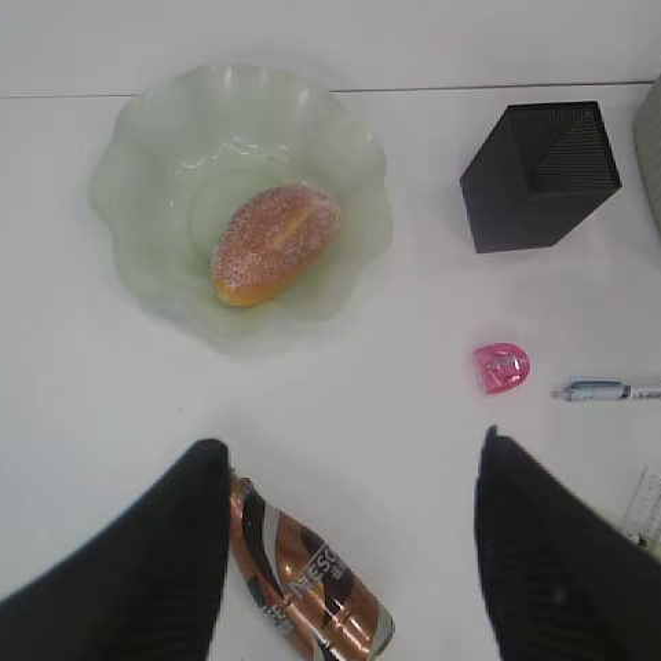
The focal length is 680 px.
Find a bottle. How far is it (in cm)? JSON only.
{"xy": [305, 588], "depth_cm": 41.5}
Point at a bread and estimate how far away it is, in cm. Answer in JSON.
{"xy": [277, 234], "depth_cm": 47.7}
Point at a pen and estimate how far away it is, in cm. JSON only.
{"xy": [580, 391], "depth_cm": 53.4}
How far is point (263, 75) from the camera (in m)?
0.524
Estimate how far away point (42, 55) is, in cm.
56.0
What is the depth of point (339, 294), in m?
0.490
